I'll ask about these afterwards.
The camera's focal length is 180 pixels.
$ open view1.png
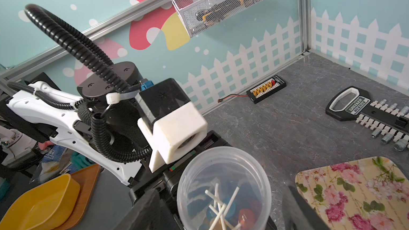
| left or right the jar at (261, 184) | right |
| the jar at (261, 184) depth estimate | 11.1 cm |
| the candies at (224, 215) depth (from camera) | 10.4 cm |
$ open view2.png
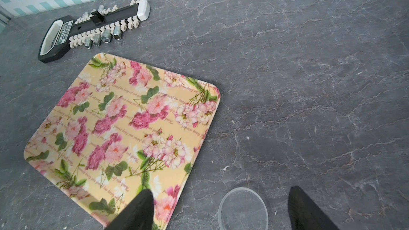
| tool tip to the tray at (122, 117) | 26.6 cm |
